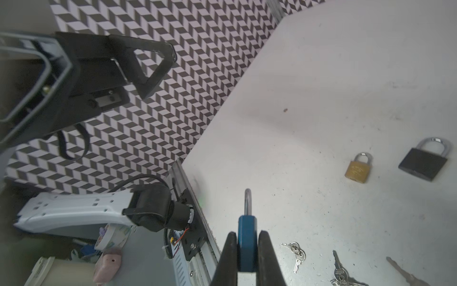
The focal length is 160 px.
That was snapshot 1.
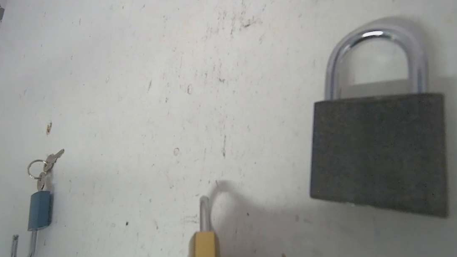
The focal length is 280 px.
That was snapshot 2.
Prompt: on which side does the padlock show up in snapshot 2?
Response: right

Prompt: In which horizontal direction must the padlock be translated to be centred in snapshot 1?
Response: left

